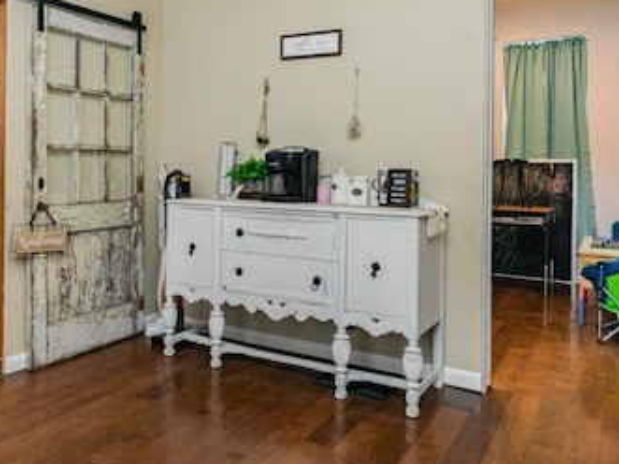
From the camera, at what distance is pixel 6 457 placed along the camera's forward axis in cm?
223

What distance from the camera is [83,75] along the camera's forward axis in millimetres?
3333

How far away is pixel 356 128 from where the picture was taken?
338cm

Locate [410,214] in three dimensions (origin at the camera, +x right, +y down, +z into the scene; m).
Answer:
(0.45, -0.09, 2.81)

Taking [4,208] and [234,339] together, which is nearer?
[4,208]

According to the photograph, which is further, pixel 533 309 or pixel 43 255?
pixel 533 309

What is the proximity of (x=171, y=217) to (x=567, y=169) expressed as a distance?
4.40 meters

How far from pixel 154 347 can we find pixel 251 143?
4.68 feet

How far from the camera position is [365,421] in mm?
2801

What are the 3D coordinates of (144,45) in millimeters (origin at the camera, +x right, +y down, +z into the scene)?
(-1127, -1273, 3800)

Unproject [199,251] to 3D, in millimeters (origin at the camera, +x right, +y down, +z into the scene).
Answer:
(-650, 110, 3377)

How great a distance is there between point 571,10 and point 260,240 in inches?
172

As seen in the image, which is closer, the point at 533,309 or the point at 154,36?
the point at 154,36

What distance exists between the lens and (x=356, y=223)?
116 inches

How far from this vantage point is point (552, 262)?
6172 millimetres

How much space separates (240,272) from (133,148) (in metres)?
1.20

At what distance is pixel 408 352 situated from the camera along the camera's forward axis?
9.49 feet

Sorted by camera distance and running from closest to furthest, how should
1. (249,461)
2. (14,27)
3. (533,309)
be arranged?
1. (249,461)
2. (14,27)
3. (533,309)

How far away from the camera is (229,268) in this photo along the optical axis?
3.28m

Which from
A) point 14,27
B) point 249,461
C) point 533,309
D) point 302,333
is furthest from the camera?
point 533,309

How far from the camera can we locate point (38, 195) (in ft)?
10.2

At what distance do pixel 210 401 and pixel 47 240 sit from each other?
1240mm

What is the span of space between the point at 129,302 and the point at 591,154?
479 cm
